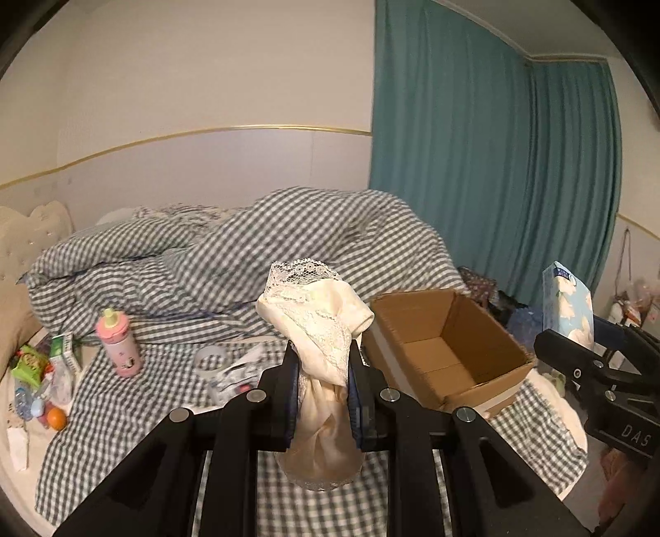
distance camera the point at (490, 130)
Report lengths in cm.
130.2

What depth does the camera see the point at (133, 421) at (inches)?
12.9

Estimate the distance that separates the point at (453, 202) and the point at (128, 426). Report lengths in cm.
199.3

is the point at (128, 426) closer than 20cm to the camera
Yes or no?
no

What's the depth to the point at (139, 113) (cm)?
89.7

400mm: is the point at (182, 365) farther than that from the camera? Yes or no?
yes

